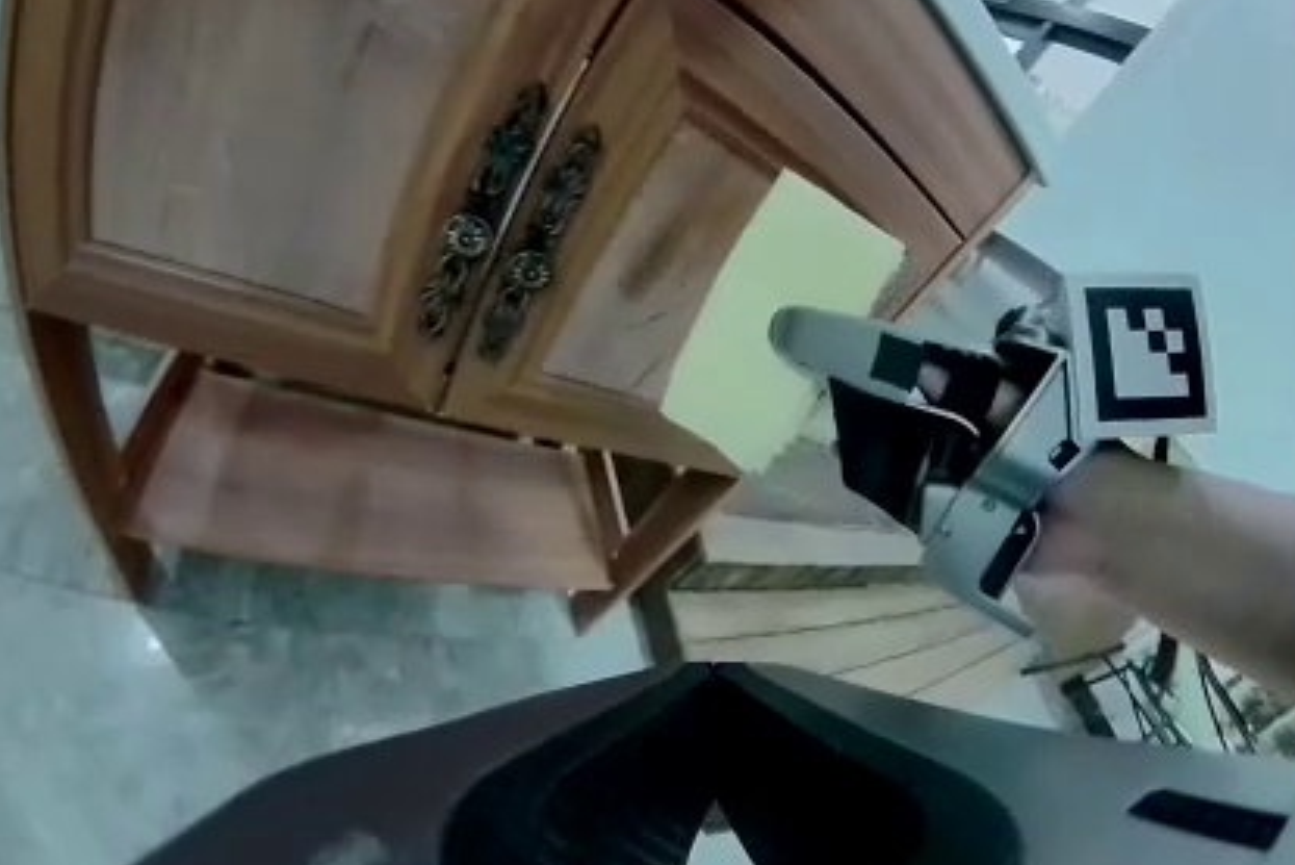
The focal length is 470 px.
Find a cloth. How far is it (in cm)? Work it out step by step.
Location: (756, 326)
Edge pixels: (706, 440), (845, 206)
Apparent size = √((845 - 706)² + (440 - 206)²) = 272 px
Real size ≈ 13.8 cm
Depth = focal length × real size / apparent size = 470 × 13.8 / 272 = 23.8 cm
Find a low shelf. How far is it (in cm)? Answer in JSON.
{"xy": [316, 501], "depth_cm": 41.3}
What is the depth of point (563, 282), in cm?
25.1
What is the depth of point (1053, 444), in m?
0.153
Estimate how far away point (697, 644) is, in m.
0.644
